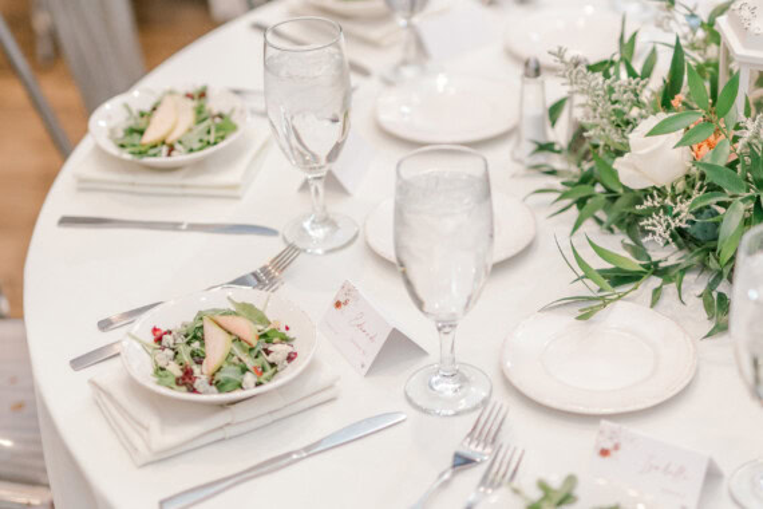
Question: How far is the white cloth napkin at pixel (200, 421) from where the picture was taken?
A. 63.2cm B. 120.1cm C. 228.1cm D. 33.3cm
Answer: B. 120.1cm

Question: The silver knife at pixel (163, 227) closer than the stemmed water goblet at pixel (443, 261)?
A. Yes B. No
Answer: B. No

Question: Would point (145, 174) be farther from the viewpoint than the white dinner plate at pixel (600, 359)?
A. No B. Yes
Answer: B. Yes

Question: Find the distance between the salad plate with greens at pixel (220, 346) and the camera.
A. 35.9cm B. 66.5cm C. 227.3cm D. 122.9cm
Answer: D. 122.9cm

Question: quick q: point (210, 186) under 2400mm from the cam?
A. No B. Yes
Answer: B. Yes

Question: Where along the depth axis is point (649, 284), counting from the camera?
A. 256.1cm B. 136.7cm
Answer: B. 136.7cm

